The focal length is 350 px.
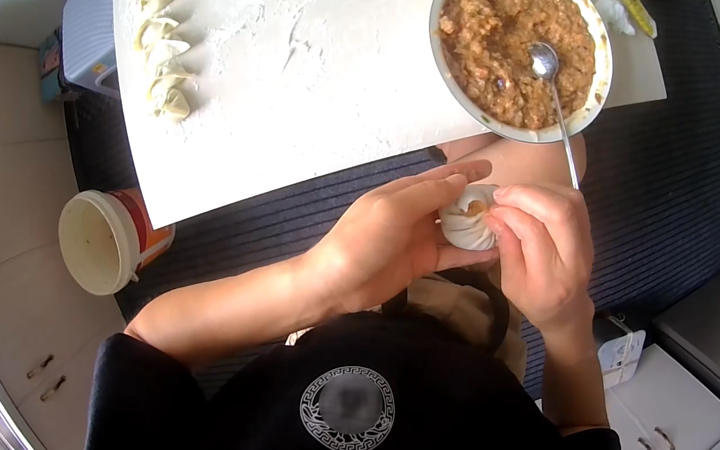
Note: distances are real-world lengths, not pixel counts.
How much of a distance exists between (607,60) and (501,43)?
134 mm

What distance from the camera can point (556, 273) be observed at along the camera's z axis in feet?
0.611

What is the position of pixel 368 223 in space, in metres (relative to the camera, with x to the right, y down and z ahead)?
(0.005, -0.001, 0.197)

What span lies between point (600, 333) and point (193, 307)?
1.481 meters

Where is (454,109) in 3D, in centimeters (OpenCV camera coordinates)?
(10.9, -13.5, 37.7)

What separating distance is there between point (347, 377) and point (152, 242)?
969 millimetres

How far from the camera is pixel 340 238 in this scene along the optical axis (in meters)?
0.200

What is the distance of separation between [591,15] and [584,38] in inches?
1.35

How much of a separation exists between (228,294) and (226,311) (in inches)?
0.48

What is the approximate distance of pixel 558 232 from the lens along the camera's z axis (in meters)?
0.179

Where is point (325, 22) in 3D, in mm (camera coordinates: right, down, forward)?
(-45, -238, 357)

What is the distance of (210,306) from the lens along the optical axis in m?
0.238

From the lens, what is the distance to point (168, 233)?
3.370ft

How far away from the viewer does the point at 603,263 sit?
1114 millimetres

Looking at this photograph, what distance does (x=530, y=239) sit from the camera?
0.191 metres

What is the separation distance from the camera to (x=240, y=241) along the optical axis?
3.738 ft

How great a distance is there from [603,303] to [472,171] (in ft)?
4.344

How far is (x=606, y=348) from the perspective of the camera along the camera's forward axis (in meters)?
0.892
